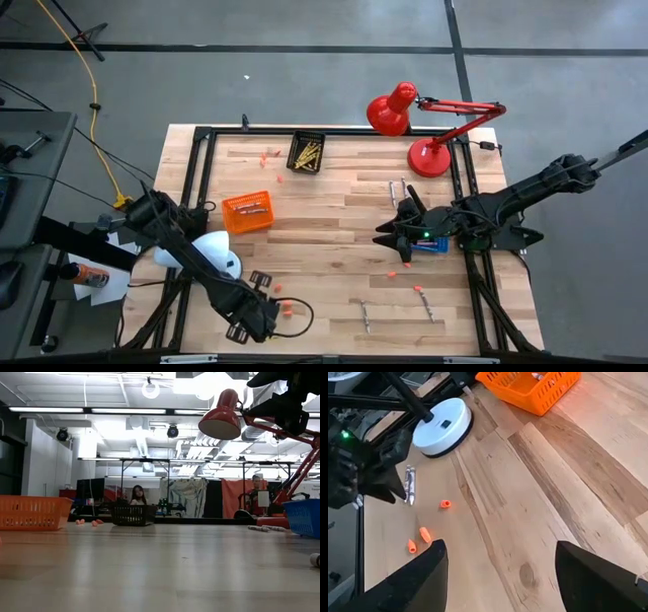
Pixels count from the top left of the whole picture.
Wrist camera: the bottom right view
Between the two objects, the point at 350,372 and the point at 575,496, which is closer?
the point at 575,496

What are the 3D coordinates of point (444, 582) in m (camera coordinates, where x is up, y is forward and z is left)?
(-0.030, 0.093, 0.014)

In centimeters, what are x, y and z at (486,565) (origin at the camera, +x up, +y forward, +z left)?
(-9.0, 35.2, 0.2)

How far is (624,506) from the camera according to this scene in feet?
0.992

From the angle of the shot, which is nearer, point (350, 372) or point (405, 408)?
point (350, 372)

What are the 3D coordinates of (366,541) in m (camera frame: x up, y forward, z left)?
(-0.091, 0.517, 0.222)

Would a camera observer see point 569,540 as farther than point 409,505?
No

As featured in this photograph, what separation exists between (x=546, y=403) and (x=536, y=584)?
265 mm

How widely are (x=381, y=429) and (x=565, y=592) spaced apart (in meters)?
0.716

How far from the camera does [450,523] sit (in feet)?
1.399

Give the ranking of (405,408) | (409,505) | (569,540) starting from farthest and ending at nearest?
(405,408), (409,505), (569,540)

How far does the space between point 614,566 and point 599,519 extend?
24.1cm

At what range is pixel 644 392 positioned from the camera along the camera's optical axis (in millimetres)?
371

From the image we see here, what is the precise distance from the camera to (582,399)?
423 millimetres

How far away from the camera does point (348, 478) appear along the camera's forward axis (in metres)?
0.358

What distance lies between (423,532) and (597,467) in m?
0.260

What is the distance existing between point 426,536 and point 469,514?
2.99 inches

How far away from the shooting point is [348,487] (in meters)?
0.358

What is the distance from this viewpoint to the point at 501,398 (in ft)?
1.675

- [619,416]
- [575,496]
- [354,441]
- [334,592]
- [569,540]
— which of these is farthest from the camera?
[334,592]

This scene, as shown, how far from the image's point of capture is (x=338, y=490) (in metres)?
0.350

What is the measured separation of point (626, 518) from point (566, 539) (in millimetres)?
63

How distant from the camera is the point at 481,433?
0.509m
